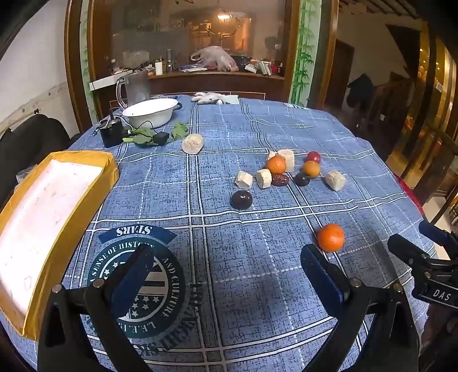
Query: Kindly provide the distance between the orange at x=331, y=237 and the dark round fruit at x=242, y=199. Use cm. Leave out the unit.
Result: 10.9
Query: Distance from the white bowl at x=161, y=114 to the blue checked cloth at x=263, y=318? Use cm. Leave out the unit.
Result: 40.1
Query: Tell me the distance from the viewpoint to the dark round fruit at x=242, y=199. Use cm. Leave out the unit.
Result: 20.4
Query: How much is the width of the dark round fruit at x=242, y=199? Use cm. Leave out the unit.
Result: 2.6
